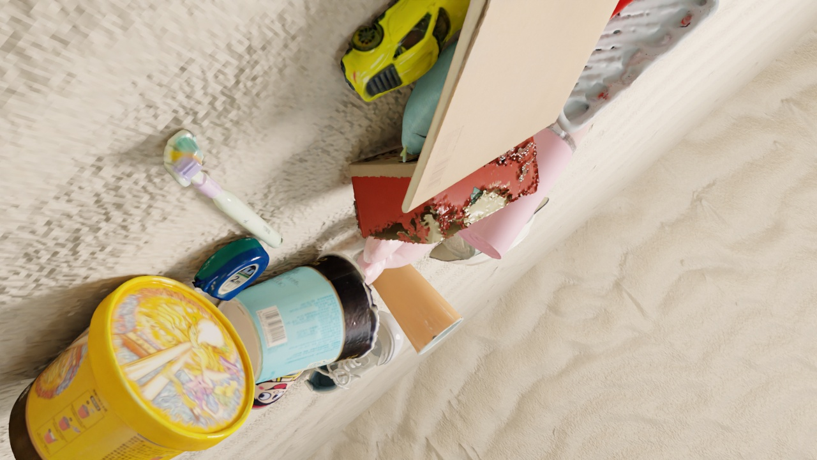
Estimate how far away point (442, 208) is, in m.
0.458
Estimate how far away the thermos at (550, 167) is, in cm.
65.7
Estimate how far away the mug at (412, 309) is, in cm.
80.4
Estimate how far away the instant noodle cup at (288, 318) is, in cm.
54.1
